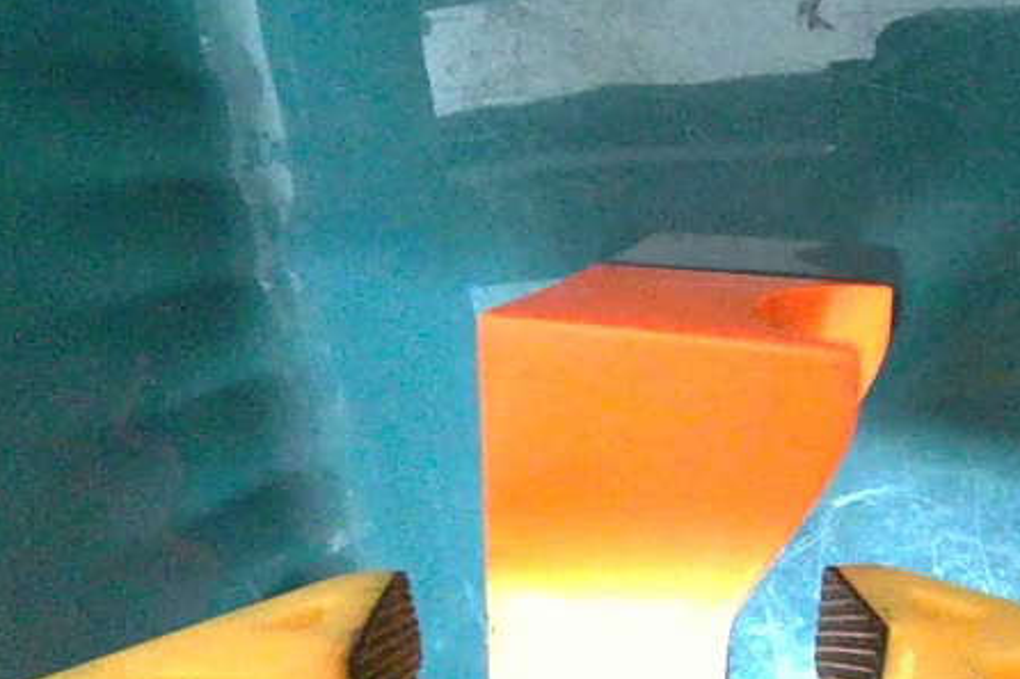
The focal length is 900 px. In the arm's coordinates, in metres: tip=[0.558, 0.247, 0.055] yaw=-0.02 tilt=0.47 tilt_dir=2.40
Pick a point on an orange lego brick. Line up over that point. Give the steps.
Orange lego brick: pixel (659, 433)
Spot straight below the gripper: (619, 609)
Offset right in the picture ≈ 0.006 m
Offset up in the picture ≈ 0.021 m
Picture right, in the arm's axes = (cos(yaw), sin(yaw)) = (cos(-0.02), sin(-0.02)) = (1.000, -0.020)
Picture up, in the arm's axes = (-sin(yaw), cos(yaw)) = (0.020, 1.000)
Move = offset right * picture right + offset up * picture up = 0.006 * (1.000, -0.020) + 0.021 * (0.020, 1.000) = (0.006, 0.021) m
Goal = tip + move = (0.558, 0.247) + (0.006, 0.021) = (0.564, 0.268) m
Length of the move = sqrt(0.006^2 + 0.021^2) = 0.022 m
Lined up to begin with (within 0.02 m)? 0.022 >= 0.02, so no
